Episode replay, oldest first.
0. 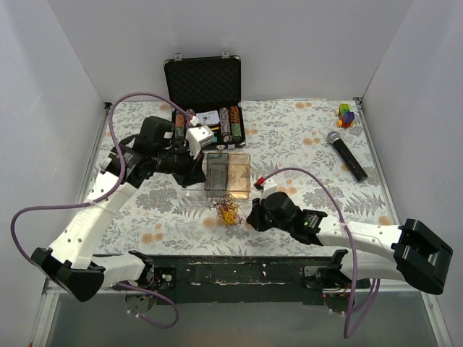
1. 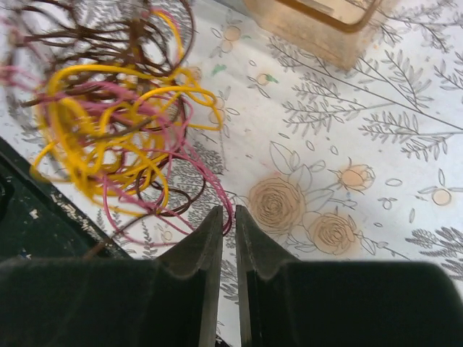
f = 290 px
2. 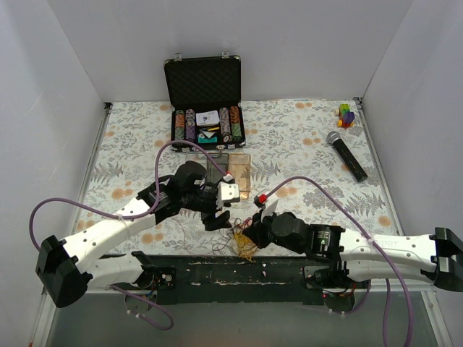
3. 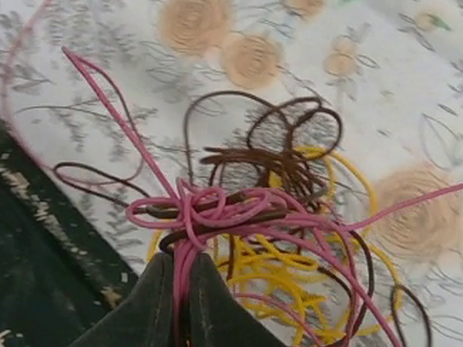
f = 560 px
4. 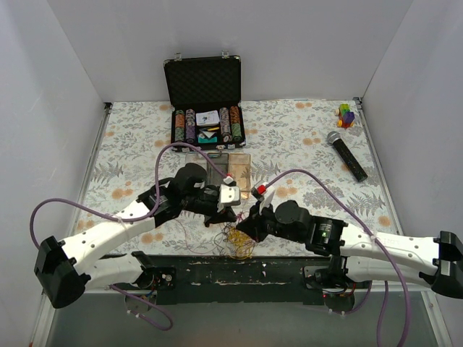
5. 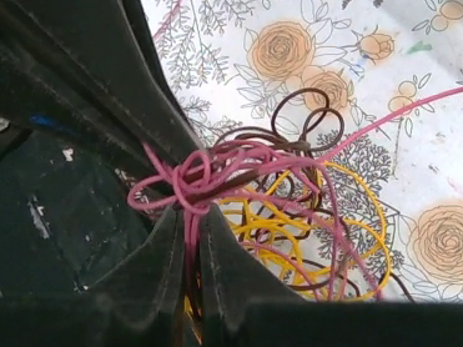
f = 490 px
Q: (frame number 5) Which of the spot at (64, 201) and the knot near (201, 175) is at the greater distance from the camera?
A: the spot at (64, 201)
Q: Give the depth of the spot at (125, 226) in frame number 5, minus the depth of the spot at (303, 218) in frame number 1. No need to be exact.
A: 0.14 meters
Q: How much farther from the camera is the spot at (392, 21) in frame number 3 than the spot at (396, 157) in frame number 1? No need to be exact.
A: 0.10 meters
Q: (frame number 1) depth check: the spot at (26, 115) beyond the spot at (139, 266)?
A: yes
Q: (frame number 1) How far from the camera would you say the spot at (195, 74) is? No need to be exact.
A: 0.22 meters
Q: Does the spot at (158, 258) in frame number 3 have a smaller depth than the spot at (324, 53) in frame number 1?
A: yes
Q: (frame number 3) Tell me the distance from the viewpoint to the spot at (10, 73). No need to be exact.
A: 0.32 meters
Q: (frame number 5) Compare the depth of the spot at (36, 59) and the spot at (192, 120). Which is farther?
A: the spot at (192, 120)
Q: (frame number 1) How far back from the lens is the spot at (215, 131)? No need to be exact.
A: 0.21 meters
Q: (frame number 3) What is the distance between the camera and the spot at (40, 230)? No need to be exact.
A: 0.30 meters
